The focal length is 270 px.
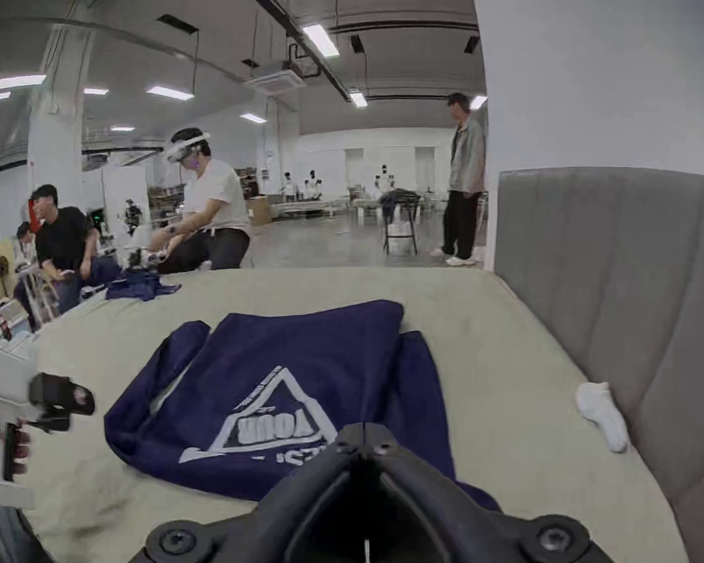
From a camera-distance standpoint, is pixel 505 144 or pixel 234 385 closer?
pixel 234 385

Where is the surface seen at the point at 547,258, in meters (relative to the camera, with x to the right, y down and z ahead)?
(0.462, -0.064, 0.540)

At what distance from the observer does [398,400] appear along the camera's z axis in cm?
36.3

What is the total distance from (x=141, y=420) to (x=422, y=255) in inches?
123.60

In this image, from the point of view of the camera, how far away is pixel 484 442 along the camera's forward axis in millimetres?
287

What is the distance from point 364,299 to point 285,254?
121.82 inches

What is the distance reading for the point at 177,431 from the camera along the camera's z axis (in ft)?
0.977

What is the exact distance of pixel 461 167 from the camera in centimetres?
223.5

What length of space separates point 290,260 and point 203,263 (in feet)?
6.325

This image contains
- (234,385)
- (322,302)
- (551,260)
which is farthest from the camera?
(322,302)

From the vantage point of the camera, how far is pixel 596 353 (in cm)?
34.0

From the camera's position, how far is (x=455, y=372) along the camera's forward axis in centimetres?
43.4

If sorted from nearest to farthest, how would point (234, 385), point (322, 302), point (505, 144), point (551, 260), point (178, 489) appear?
point (178, 489), point (234, 385), point (551, 260), point (322, 302), point (505, 144)

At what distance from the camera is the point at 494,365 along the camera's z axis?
0.438 m

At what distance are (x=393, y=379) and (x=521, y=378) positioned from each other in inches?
9.08

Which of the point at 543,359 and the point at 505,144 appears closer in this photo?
the point at 543,359

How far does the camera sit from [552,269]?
514 millimetres

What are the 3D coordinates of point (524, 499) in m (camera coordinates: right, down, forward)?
(0.192, 0.240, 0.195)

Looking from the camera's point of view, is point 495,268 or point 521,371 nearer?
point 521,371

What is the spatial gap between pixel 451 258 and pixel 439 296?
2.148 m

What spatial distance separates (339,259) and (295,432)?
2910mm

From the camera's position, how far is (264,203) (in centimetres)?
762.1

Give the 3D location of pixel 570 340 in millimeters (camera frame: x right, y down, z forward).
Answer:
(445, 110, 431)
